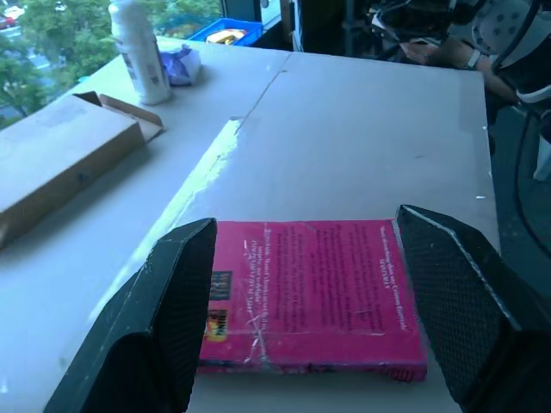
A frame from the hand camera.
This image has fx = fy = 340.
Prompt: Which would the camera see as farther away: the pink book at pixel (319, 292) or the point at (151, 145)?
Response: point at (151, 145)

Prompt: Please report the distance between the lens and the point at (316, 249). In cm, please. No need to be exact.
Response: 33

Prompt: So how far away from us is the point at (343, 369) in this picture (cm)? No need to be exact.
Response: 25

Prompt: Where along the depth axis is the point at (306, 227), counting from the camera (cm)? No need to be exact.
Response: 35

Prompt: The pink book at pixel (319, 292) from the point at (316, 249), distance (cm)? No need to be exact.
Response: 5

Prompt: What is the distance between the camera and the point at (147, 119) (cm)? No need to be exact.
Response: 54

